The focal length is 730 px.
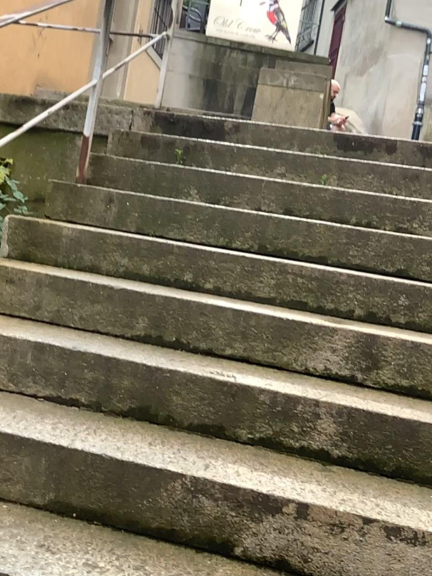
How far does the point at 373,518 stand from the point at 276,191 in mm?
1856

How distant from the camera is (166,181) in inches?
130

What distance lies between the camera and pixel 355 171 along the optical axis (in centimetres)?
345

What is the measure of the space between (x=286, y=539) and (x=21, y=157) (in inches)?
103

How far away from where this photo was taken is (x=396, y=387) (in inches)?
86.0

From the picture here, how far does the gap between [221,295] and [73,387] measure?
0.72 m

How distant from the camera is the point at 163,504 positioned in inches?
67.4

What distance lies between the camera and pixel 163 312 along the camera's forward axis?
7.81 ft

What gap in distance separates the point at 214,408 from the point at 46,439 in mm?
464

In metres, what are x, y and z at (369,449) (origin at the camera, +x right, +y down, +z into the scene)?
(0.40, 0.42, 1.94)

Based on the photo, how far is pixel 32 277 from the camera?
2.46 meters

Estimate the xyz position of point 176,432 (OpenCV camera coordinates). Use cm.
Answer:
(-11, 39, 199)

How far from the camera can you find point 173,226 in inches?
117

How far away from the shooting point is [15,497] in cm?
177

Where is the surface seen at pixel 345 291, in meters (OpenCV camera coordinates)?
(0.45, 0.01, 2.57)

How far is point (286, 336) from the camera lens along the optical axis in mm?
2301
